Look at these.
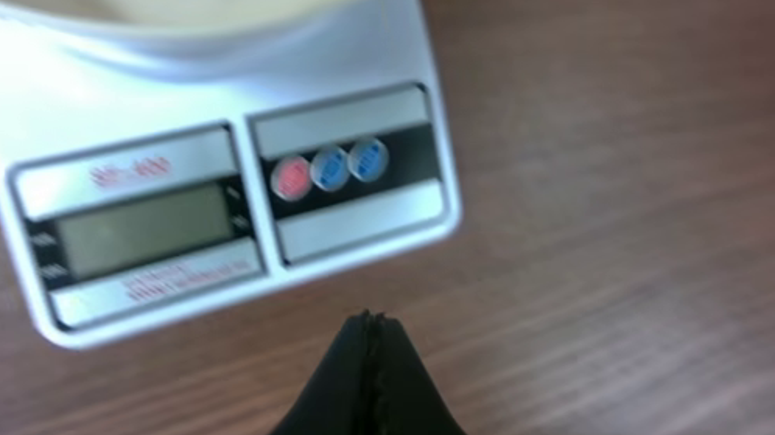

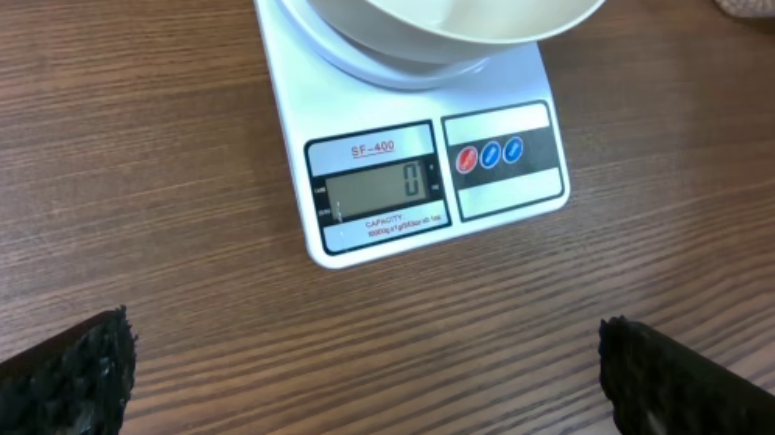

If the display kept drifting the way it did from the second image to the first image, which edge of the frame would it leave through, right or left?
left

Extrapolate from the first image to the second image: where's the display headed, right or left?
right

